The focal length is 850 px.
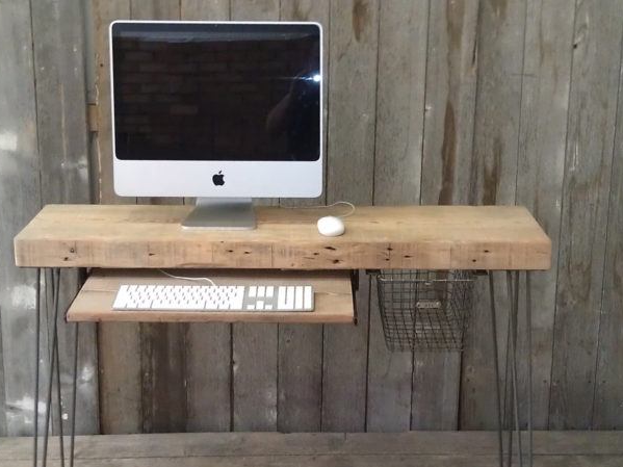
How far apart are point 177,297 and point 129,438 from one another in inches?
38.3

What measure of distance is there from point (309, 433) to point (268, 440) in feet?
0.43

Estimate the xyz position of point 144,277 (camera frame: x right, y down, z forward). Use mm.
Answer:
(-388, 101, 1971)

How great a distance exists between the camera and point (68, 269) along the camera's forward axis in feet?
8.20

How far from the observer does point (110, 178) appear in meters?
2.44

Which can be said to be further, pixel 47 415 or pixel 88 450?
pixel 88 450

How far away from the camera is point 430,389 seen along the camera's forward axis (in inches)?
104

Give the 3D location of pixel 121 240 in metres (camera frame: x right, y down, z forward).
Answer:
(-0.42, 0.02, 1.89)

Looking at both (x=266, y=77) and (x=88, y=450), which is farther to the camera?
(x=88, y=450)

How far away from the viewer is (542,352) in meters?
2.61

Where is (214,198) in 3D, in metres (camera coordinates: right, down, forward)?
(-0.25, -0.09, 2.17)

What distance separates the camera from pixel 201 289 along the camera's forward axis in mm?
1860

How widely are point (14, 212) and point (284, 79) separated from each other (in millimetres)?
973

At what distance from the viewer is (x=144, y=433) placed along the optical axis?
8.68 feet

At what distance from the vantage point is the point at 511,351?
2.21m

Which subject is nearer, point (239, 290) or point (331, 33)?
point (239, 290)

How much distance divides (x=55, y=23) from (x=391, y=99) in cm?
96

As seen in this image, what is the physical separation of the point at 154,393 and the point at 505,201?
1212 mm

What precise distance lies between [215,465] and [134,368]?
39 cm

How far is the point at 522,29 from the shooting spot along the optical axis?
7.80 feet

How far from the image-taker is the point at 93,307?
1813 millimetres
